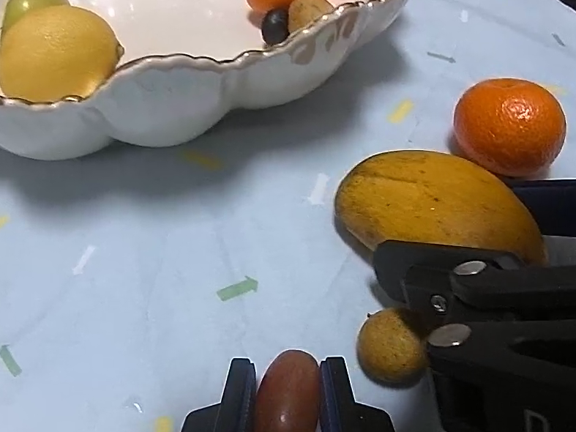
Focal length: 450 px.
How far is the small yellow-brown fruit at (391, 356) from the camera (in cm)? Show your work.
Real size ≈ 2.3 cm
Endpoints: (391, 308), (391, 386)
Size in pixels = 386 - 308 = 78 px
Distance from the camera = focal length × real size / size in pixels = 450 × 2.3 / 78 = 13.3 cm
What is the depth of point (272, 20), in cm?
20.2
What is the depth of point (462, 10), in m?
0.245
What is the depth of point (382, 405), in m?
0.129
